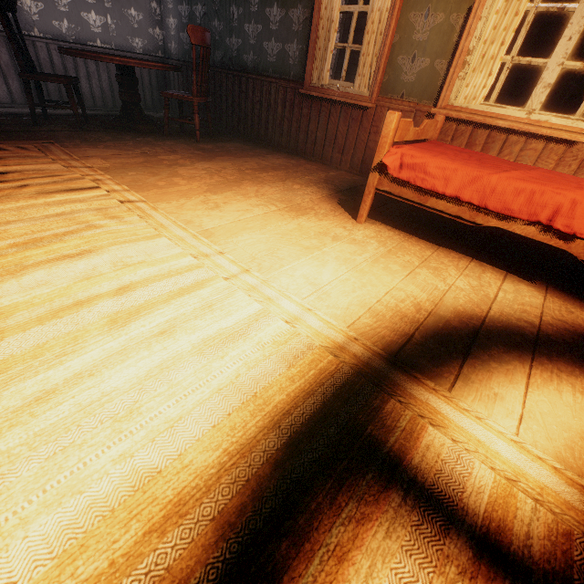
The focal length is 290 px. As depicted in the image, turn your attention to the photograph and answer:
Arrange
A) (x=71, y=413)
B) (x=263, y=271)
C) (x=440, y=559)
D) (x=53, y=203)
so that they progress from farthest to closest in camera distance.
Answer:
(x=53, y=203) > (x=263, y=271) > (x=71, y=413) > (x=440, y=559)

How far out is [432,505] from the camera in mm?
795

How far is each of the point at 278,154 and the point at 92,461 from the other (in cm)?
415

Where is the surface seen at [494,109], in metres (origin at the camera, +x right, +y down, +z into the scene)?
(1.86, -1.68, 2.69)

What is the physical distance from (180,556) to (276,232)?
1.79 meters

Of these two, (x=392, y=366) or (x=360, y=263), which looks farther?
(x=360, y=263)

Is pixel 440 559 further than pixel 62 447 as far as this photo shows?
No

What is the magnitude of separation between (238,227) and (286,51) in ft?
10.6

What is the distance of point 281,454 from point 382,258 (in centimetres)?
151

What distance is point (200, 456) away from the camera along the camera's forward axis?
806 millimetres

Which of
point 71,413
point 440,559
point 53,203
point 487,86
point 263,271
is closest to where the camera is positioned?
point 440,559

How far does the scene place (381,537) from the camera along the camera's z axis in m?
0.72

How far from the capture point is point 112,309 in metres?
1.19

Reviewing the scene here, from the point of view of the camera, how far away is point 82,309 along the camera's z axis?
3.84 ft

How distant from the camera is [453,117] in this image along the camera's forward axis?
2912mm

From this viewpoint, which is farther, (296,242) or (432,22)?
(432,22)

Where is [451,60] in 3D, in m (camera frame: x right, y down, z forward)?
(1.52, -2.21, 2.79)

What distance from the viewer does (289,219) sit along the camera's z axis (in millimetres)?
2332

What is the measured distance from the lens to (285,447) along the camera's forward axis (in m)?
0.86

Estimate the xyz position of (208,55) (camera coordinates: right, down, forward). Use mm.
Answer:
(-1057, -2997, 3695)

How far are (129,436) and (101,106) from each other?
20.2 feet

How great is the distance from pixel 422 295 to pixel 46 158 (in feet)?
10.7

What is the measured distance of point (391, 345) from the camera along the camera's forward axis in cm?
133
